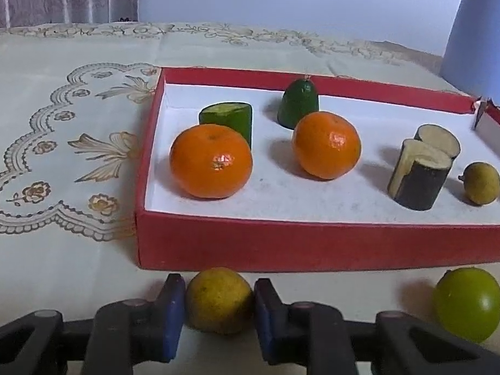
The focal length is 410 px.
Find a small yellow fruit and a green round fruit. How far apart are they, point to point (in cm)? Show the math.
Small yellow fruit: at (219, 302), depth ≈ 13.9 cm
Green round fruit: at (468, 305), depth ≈ 14.2 cm
Offset across the image ≈ 10.4 cm
Depth offset = 14.2 - 13.9 = 0.3 cm
Distance = √(offset across the image² + depth offset²) = √(10.4² + 0.3²) = 10.4 cm
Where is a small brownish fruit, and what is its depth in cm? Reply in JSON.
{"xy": [482, 184], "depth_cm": 23.5}
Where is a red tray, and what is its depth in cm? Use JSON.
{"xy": [369, 249], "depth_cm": 17.7}
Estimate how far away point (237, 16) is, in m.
1.152
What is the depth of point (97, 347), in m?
0.079
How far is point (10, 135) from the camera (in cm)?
27.2
